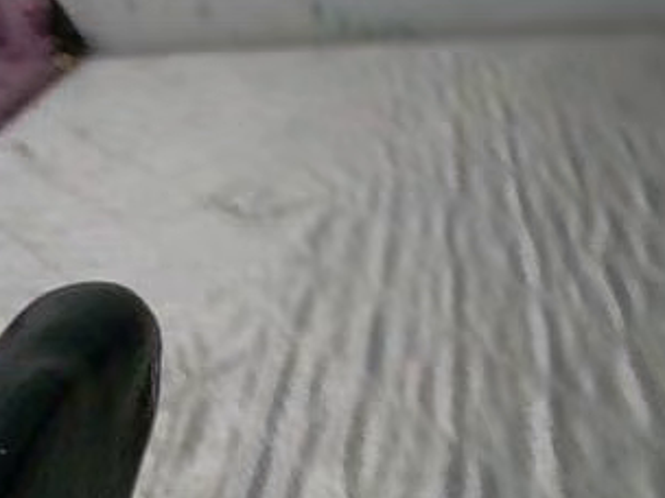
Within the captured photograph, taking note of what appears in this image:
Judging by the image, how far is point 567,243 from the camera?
2.788ft

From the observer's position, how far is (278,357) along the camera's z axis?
73.9 centimetres

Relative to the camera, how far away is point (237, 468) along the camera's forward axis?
631 millimetres

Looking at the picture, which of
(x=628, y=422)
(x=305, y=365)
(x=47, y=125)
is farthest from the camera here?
(x=47, y=125)

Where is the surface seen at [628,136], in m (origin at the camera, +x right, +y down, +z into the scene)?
(0.353, -0.134, 1.045)

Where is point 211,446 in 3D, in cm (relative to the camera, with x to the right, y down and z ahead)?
(-8.9, 14.6, 65.5)

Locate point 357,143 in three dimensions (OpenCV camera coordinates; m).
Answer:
(0.032, -0.129, 1.099)

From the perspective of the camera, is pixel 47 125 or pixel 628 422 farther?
pixel 47 125

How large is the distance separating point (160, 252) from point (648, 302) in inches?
18.82

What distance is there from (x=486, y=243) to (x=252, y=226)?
0.247 metres

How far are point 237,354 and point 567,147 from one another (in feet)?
1.637

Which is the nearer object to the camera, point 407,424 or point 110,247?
point 407,424

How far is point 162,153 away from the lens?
1132 millimetres

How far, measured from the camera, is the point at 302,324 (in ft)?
2.548

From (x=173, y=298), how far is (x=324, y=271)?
143 millimetres

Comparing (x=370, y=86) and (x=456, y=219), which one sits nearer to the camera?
(x=456, y=219)

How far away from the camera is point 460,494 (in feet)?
1.925

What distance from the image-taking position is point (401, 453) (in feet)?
2.053

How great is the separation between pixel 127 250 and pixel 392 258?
278 millimetres

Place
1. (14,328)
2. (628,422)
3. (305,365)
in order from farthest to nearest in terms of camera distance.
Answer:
(305,365)
(628,422)
(14,328)

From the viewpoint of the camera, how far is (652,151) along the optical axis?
100.4 centimetres

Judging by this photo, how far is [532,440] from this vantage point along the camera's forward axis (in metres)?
0.623

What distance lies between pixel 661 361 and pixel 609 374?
1.86 inches
